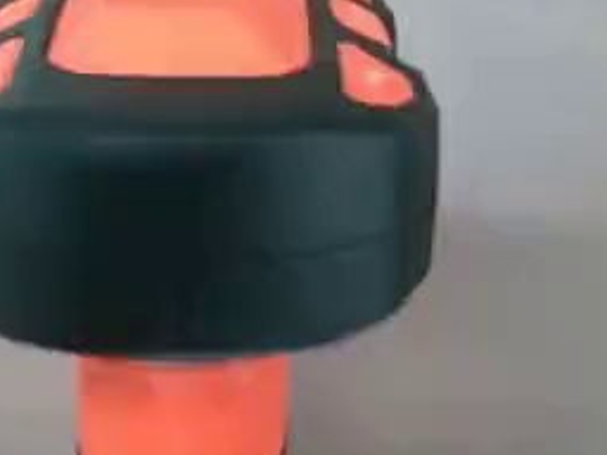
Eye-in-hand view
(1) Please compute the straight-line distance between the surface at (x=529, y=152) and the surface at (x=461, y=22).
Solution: ~4 cm
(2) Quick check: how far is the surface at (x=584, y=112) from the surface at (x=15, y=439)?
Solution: Close to 17 cm.
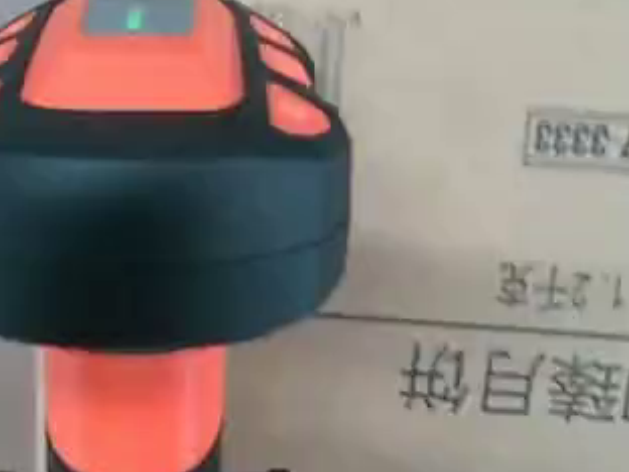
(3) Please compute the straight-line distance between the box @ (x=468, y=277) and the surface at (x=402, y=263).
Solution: ~2 cm
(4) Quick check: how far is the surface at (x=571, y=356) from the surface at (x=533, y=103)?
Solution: Close to 7 cm.
